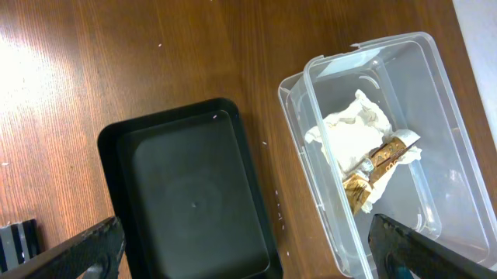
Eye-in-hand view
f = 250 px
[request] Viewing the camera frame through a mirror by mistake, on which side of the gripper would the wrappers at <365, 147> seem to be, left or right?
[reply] left
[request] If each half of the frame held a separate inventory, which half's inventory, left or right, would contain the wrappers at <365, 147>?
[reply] right
